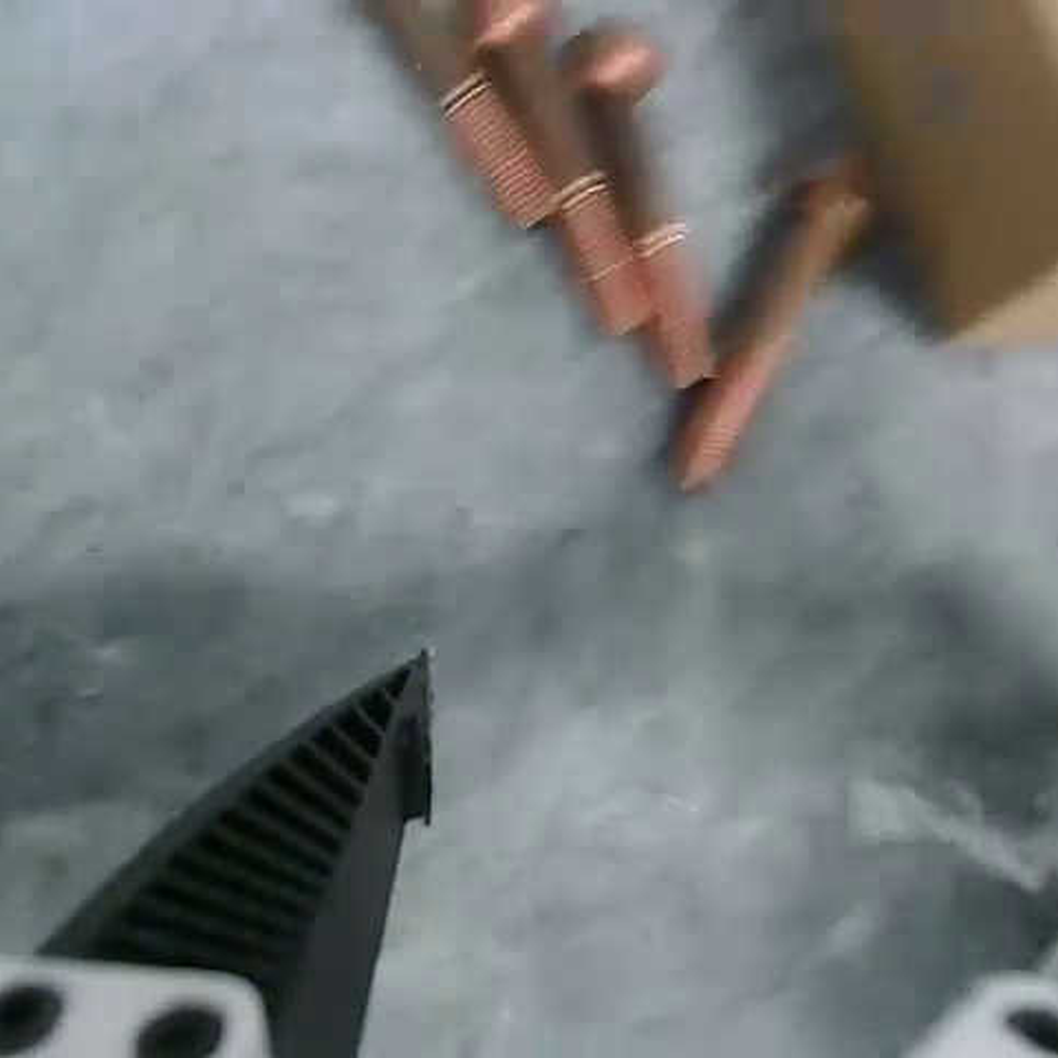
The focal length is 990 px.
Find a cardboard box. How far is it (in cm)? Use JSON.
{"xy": [1032, 122], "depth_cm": 16.8}
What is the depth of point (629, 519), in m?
0.18
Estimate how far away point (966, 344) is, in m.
0.20
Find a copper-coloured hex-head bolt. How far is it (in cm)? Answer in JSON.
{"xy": [836, 203], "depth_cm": 19.5}
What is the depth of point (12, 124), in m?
0.19
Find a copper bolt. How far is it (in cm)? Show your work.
Pixel: (488, 142)
Opposite edges: (446, 115), (491, 86)
Apparent span = √((491 - 446)² + (115 - 86)²) = 54 px
Physical span ≈ 1.1 cm
Distance from the camera = focal length · physical span / apparent span = 990 · 1.1 / 54 = 20.2 cm
